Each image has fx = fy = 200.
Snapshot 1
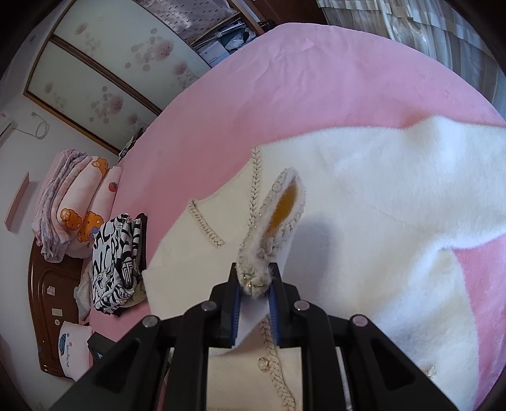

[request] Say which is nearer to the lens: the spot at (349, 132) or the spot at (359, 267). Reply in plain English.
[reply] It's the spot at (359, 267).
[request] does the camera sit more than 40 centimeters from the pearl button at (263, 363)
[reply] nope
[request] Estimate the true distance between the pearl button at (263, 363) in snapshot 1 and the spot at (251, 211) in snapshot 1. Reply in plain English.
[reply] About 23 centimeters apart.
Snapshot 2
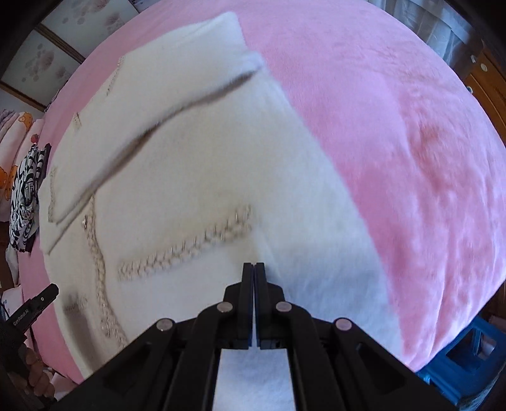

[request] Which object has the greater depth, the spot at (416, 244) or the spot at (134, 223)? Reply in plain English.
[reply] the spot at (134, 223)
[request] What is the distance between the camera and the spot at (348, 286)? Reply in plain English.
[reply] 12 centimeters, roughly.
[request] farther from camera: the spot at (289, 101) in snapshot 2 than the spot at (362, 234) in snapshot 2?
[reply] yep
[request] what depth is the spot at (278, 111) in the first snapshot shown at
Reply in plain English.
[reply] Looks like 38 centimeters.
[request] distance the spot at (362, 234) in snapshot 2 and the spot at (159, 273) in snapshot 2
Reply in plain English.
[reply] I'd say 17 centimeters.
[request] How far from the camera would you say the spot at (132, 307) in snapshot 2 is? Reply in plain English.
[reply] Approximately 15 centimeters.
